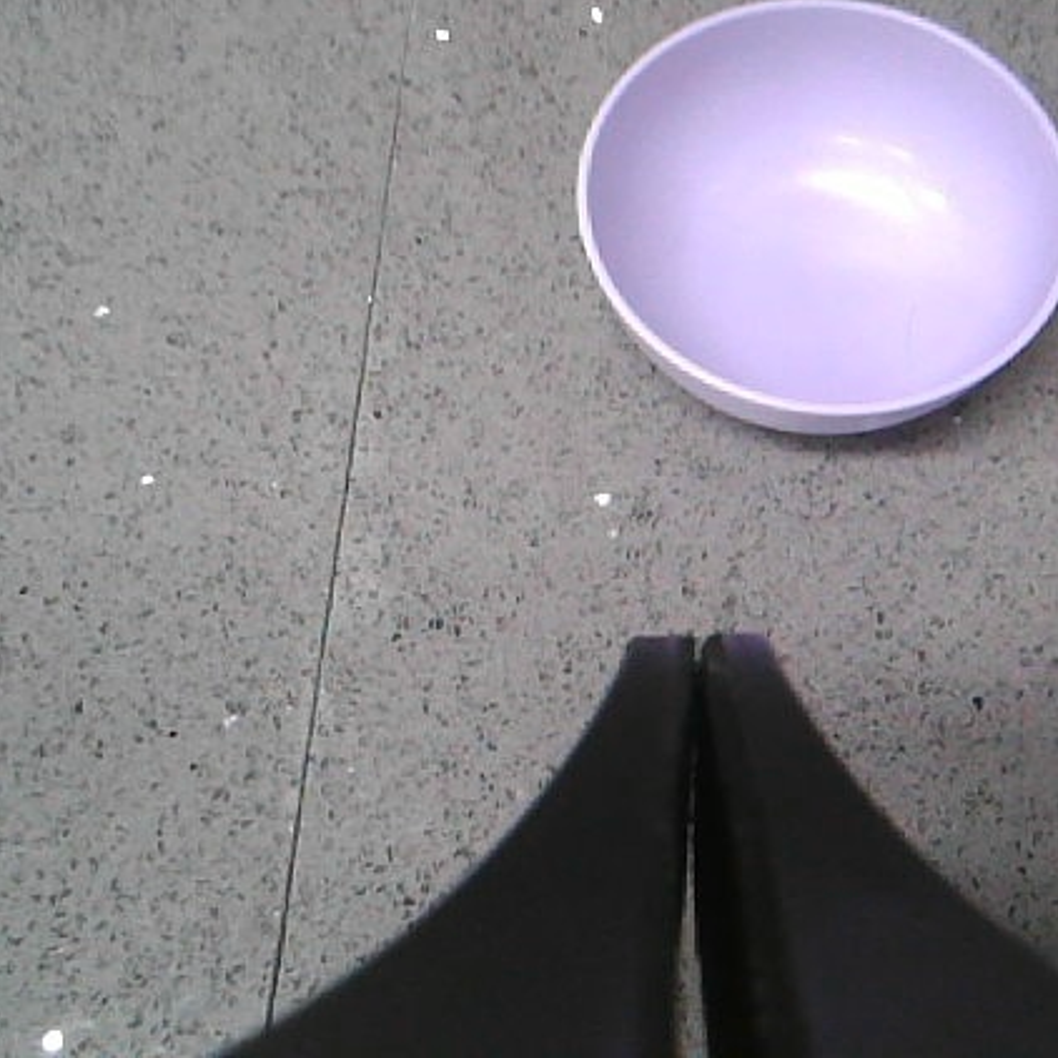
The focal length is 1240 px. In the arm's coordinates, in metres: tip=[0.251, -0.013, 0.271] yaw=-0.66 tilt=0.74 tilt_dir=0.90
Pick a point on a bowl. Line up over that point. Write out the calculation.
Bowl: at (828, 209)
Spot straight below the gripper: (673, 833)
Gap right in the picture ≈ 0.043 m
Gap up in the picture ≈ 0.181 m
Picture right, in the arm's axes = (cos(yaw), sin(yaw)) = (cos(-0.66), sin(-0.66)) = (0.790, -0.613)
Picture up, in the arm's axes = (-sin(yaw), cos(yaw)) = (0.613, 0.790)
Move = gap right × picture right + gap up × picture up = 0.043 × (0.790, -0.613) + 0.181 × (0.613, 0.790) = (0.145, 0.117) m
New position = tip + move = (0.251, -0.013) + (0.145, 0.117) = (0.396, 0.104) m
Length of the move = √(0.145² + 0.117²) = 0.186 m
Lined up before moving (within 0.02 m)? 0.186 ≥ 0.02, so no
